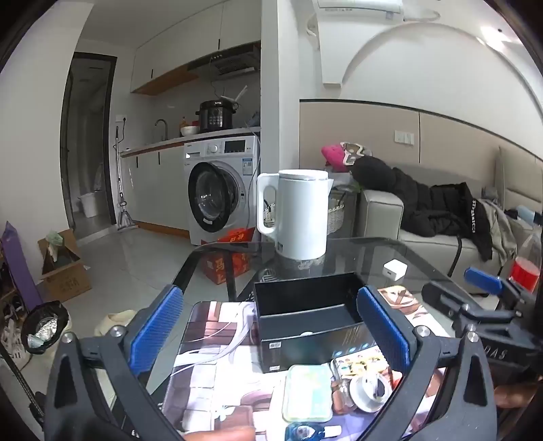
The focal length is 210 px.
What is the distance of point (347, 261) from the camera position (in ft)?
1.712

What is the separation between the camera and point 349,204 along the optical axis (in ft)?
4.251

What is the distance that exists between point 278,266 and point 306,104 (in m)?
1.555

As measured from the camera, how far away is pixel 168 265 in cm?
134.1

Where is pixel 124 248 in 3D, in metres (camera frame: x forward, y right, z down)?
(1.566, -1.327, 0.204)

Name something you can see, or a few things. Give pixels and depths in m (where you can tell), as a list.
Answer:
- washing machine (220,189)
- patterned mat (210,353): 0.249 m
- grey sofa (384,217): 0.870 m

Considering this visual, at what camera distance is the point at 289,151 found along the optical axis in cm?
142.6

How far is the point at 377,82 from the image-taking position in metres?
1.275

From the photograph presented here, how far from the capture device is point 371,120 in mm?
1389

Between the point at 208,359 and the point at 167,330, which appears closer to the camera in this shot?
the point at 167,330

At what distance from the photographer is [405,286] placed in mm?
388

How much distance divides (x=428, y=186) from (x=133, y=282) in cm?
204.2

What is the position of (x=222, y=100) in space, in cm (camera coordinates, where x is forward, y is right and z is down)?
(134.5, -35.6, -94.6)

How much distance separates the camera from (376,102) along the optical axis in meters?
1.336

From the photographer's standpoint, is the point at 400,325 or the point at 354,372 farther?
the point at 354,372

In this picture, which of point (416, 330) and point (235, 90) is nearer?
point (416, 330)

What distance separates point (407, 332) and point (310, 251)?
18.94 inches

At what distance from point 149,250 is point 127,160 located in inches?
44.77
